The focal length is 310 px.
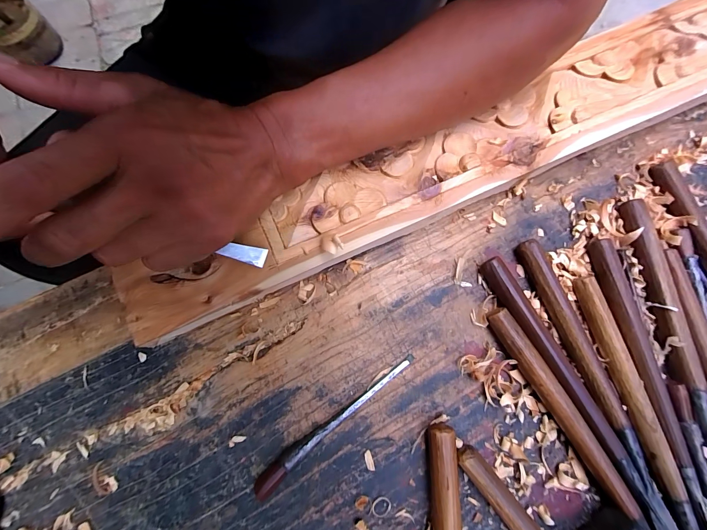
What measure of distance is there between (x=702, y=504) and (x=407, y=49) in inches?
15.01

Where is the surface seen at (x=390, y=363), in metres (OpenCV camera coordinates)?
(0.029, 0.078, 0.243)

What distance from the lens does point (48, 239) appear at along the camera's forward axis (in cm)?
14.1

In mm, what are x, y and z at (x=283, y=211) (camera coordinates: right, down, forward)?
(-55, -42, 244)

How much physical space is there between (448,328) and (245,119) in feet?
0.70

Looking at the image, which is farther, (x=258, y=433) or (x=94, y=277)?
(x=94, y=277)

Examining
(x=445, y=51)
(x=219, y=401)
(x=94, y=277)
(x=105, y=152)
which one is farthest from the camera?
(x=94, y=277)

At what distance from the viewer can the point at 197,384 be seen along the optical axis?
9.41 inches

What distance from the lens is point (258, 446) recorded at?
22.9cm

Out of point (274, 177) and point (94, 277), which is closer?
point (274, 177)

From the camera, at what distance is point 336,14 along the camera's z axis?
0.766 ft

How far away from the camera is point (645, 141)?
0.29 m

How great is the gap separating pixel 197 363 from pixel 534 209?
0.31 metres

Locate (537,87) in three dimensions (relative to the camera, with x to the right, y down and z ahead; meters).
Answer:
(0.164, -0.158, 0.274)

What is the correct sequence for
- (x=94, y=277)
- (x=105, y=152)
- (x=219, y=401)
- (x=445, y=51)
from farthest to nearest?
(x=94, y=277)
(x=219, y=401)
(x=445, y=51)
(x=105, y=152)

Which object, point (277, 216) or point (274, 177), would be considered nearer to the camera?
point (274, 177)

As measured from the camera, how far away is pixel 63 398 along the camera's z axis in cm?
23.4

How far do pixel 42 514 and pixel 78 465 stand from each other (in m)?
0.04

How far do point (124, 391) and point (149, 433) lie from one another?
38mm

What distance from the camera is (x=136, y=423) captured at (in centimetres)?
23.2

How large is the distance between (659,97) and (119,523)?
549 millimetres

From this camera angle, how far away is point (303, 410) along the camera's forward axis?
9.24 inches

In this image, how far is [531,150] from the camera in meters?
0.26
